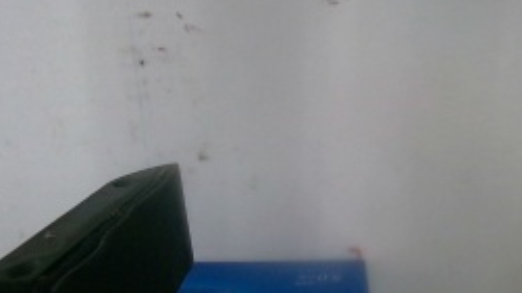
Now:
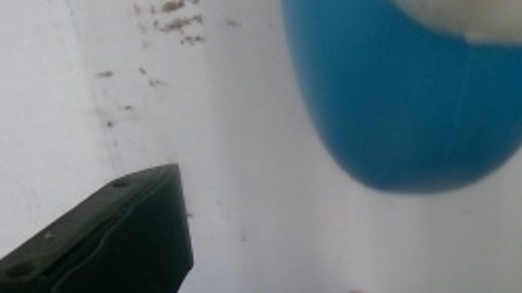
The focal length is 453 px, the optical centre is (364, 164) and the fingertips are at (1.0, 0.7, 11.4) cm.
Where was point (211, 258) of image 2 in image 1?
[221, 203]
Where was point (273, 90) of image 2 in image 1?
[299, 47]
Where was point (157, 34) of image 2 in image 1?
out of view
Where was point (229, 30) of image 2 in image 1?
out of view
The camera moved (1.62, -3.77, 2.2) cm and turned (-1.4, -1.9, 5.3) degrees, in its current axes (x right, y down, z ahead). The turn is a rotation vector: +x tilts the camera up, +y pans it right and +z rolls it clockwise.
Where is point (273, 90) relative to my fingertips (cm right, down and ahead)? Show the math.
In image 1: (299, 47)
Lens distortion: small
With the camera's turn undone = (299, 47) rotated by (1.4, 1.9, -5.3) degrees = (303, 42)
Shift in y = 42 - 90 = -48 px
Pixels from centre = 42 - 164 = -122 px
Depth = (focal length * move down - pixels from centre * move ahead) / shift = (453 * (-3.77) - (-122) * 2.2) / (-48) = (-1707.81 - (-268.4)) / (-48) = -1439.41 / (-48) = 30.0 cm
Right of the camera = (x - centre x) * depth / focal length = (273 - 364) * 30.0 / 453 = -6.0 cm
Down from the camera = (y - centre y) * depth / focal length = (90 - 164) * 30.0 / 453 = -4.9 cm
From the fingertips = (right, down, depth) - fingertips = (-6.0, -4.9, 30.0) - (1.0, 0.7, 11.4) = (-7.0, -5.6, 18.6) cm
Is that point where the fingertips would close? no
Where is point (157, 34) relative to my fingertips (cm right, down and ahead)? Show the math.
In image 1: out of view, so can't triangulate
Estimated depth ≈ 27.8 cm
Right of the camera ≈ -12.8 cm
Down from the camera ≈ -8.1 cm
From the fingertips = (right, down, depth) - fingertips = (-12.8, -8.1, 27.8) - (1.0, 0.7, 11.4) = (-13.8, -8.8, 16.4) cm
Is that point where the fingertips would close? no
